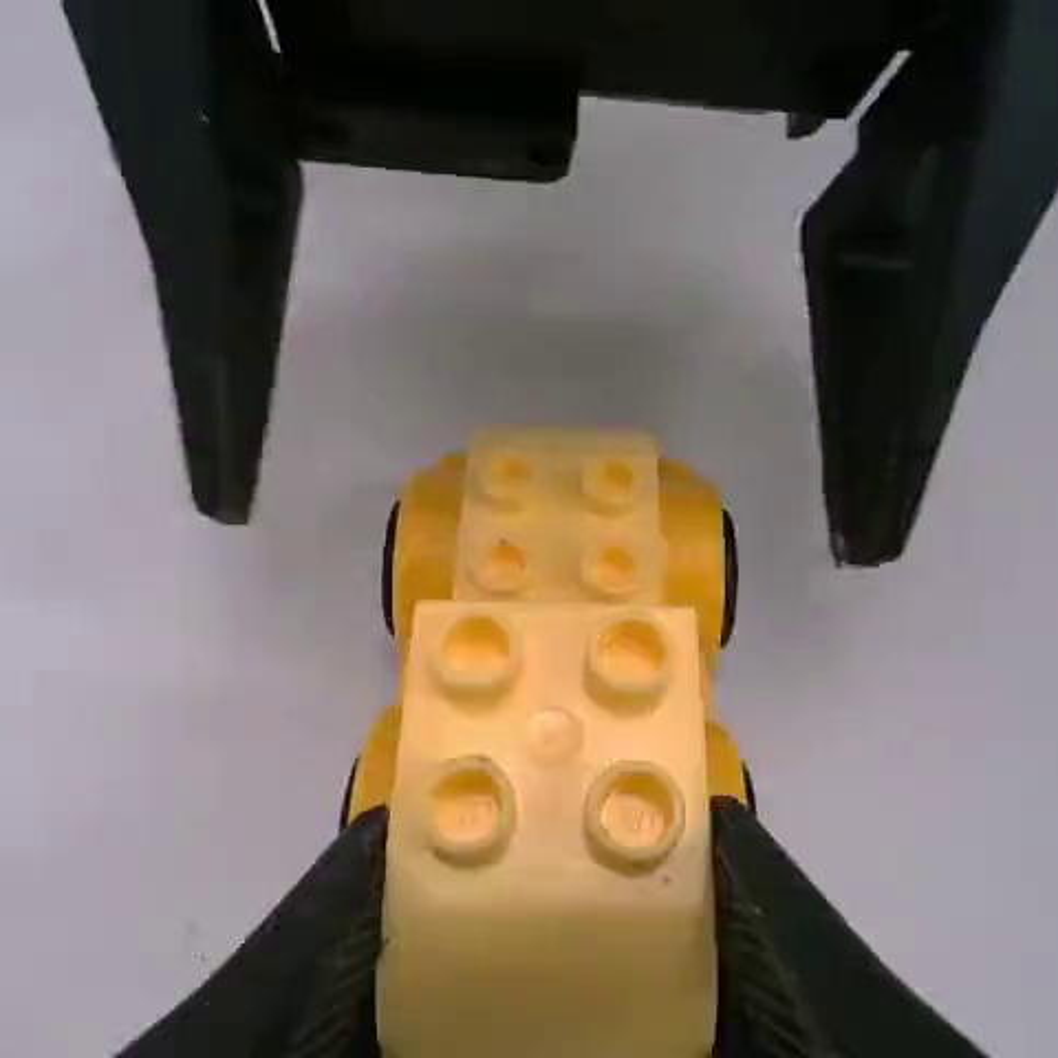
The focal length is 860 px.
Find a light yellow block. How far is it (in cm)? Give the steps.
Pixel: (549, 880)
Edges: (391, 829), (708, 829)
Size in the image = 708 - 391 = 317 px
True size: about 3.1 cm
Distance = focal length * true size / size in the image = 860 * 3.1 / 317 = 8.4 cm
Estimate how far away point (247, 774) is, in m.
0.154
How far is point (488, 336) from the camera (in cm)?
21.5
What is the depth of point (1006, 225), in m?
0.112
